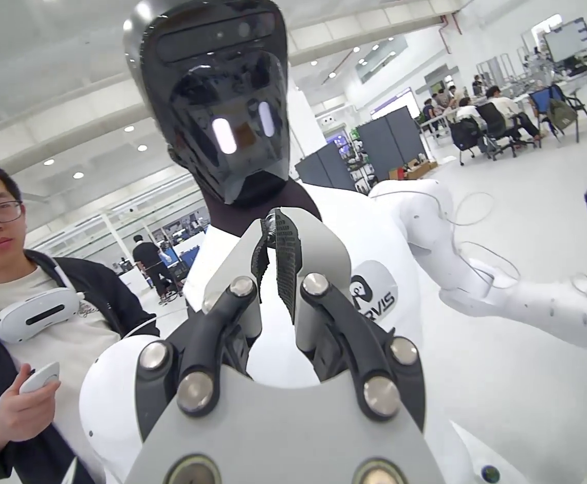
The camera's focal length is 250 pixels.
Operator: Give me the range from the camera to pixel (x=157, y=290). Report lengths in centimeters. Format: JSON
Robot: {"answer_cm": 436.8}
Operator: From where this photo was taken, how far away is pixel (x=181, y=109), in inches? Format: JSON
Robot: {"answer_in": 8.9}
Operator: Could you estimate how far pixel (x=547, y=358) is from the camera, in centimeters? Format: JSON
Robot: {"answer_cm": 108.8}
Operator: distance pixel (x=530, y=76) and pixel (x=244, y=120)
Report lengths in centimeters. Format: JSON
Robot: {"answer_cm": 638.3}
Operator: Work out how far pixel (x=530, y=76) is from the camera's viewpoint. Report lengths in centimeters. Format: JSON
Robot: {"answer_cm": 390.8}
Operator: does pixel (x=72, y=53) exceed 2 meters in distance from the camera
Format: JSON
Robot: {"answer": true}
